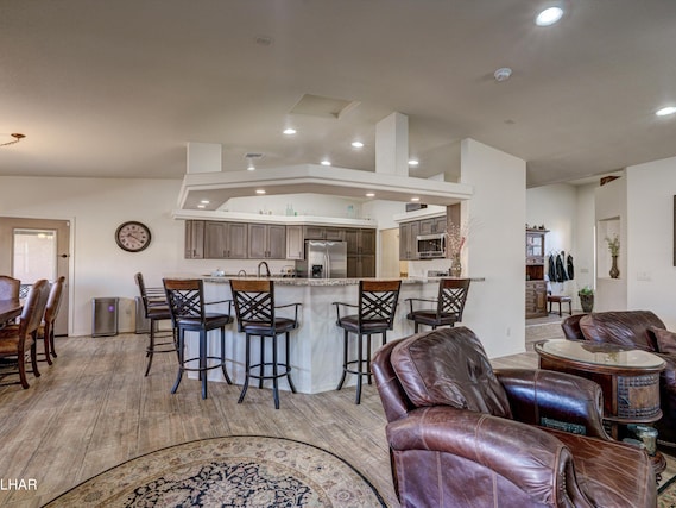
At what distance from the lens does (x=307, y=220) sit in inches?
295

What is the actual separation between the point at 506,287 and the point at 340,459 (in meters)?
3.67

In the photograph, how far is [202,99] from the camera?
11.0 feet

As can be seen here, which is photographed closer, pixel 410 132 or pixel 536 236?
pixel 410 132

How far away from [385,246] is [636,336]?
18.4 ft

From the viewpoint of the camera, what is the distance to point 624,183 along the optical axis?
538 centimetres

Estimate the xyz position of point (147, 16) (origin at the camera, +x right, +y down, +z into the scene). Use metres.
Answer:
(-1.13, -1.41, 2.15)

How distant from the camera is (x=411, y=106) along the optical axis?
3.71 meters

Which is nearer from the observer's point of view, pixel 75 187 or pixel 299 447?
pixel 299 447

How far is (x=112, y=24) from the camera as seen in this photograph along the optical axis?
2.21m

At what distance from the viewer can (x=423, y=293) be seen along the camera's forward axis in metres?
4.27

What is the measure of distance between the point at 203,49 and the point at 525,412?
3.04 m

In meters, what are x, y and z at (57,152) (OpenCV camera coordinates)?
(-3.59, -1.29, 4.63)

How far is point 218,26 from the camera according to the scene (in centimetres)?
230

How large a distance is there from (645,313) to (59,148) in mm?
6490

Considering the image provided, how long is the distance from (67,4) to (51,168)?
4.34 metres

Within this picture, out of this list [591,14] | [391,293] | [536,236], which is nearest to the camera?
[591,14]

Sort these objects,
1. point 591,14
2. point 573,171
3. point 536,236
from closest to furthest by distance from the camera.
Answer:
1. point 591,14
2. point 573,171
3. point 536,236

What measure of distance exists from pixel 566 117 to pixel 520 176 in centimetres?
150

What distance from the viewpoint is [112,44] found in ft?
7.92

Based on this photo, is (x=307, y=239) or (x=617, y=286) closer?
(x=617, y=286)

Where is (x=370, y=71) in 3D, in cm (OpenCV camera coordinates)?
(26, -148, 299)

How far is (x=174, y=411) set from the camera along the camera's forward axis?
3113 mm
